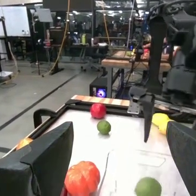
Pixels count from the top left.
How far ahead along the tool axis is the green fruit located at 147,186 from the TCP?
around 18.9 centimeters
My fingers vs the green fruit located at 147,186: how far apart, left to right?
right by 8.0 centimeters
From the hand camera, give the green fruit located at 147,186's vertical offset from the gripper centerline.
down by 24.4 centimeters
